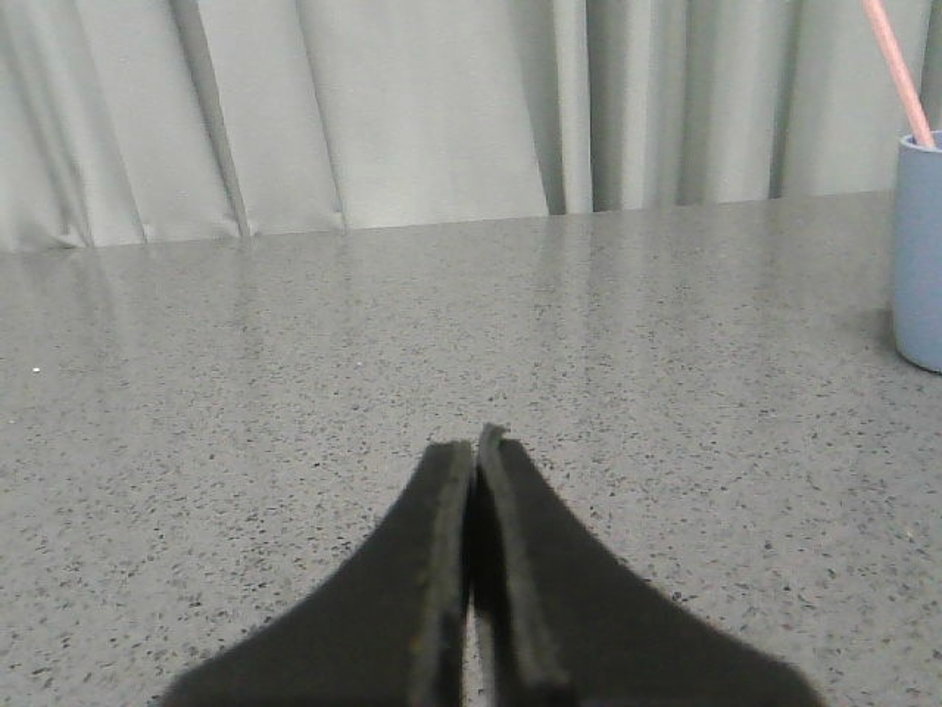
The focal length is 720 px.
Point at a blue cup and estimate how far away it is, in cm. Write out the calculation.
Position in the image: (917, 220)
Endpoints: (916, 145), (916, 363)
Span in the image = 363 - 145 = 218 px
Real span ≈ 10.4 cm
Distance = focal length * real span / span in the image = 720 * 10.4 / 218 = 34.3 cm
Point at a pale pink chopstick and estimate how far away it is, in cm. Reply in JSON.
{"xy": [888, 43], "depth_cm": 34.5}
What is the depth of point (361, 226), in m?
0.694
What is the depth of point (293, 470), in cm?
29.9
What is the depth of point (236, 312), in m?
0.485
